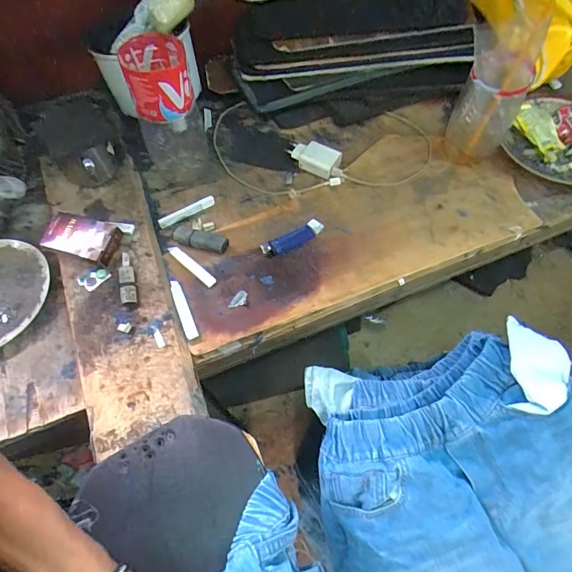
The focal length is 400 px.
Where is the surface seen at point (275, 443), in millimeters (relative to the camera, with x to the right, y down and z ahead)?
(-33, 470, 1202)

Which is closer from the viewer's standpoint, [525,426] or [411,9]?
[525,426]

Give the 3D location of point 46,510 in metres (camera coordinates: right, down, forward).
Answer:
(-0.179, 0.168, 0.300)

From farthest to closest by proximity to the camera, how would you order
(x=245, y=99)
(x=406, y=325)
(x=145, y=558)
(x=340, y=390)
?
1. (x=406, y=325)
2. (x=245, y=99)
3. (x=340, y=390)
4. (x=145, y=558)

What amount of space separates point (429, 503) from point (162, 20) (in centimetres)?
77.0

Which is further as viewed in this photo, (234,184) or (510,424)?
(234,184)

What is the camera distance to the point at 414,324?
4.374 ft

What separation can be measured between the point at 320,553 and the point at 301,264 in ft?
2.213

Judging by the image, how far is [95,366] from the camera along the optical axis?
0.489 m

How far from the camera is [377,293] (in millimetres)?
557

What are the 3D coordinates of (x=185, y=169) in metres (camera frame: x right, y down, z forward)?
(-0.166, -0.192, 0.663)

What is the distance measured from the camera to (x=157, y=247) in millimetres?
579

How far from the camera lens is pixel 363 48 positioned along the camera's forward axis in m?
0.694

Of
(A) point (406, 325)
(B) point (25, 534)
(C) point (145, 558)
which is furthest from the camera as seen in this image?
(A) point (406, 325)

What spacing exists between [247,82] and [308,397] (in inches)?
20.39

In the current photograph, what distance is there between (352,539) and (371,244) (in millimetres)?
390

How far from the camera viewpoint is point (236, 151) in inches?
27.45

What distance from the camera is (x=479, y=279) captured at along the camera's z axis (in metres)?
1.443

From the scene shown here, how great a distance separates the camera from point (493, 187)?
63.7 cm

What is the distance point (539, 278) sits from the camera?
1.445m

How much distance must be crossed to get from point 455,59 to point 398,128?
0.158 metres

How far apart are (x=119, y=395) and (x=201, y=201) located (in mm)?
304

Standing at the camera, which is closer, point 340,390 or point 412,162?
point 340,390
